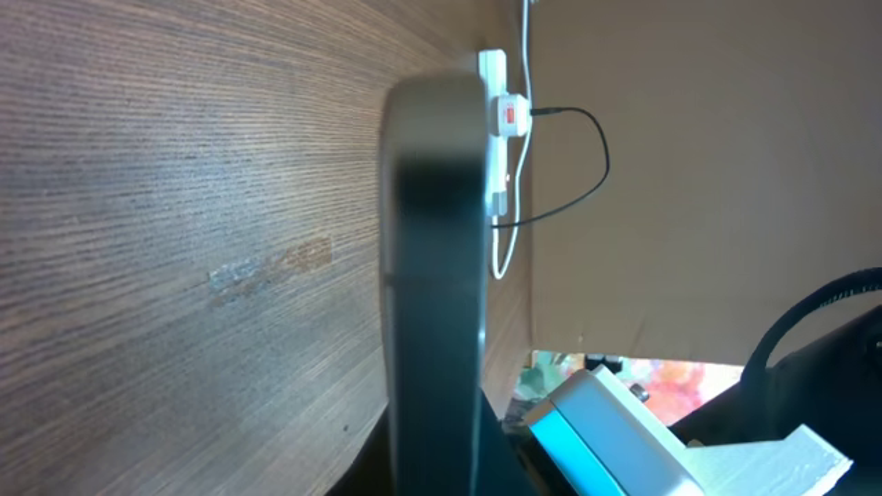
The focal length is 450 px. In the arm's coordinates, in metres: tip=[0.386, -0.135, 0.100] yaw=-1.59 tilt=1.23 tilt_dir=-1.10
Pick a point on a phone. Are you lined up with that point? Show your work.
Phone: pixel (586, 444)
Where the gripper would land if lowered straight down: (87, 352)
Offset right in the picture ≈ 0.026 m
Offset up in the picture ≈ -0.013 m
Picture right, in the arm's axes = (cos(yaw), sin(yaw)) = (cos(-1.59), sin(-1.59)) = (-0.019, -1.000)
Picture up, in the arm's axes = (-sin(yaw), cos(yaw)) = (1.000, -0.019)
Move = offset right × picture right + offset up × picture up = 0.026 × (-0.019, -1.000) + (-0.013) × (1.000, -0.019) = (-0.013, -0.026) m
Target = tip + move = (0.386, -0.135) + (-0.013, -0.026) = (0.373, -0.161) m
Distance to move = √((-0.013)² + (-0.026)²) = 0.029 m
Lined up (within 0.02 m)? 0.029 ≥ 0.02, so no
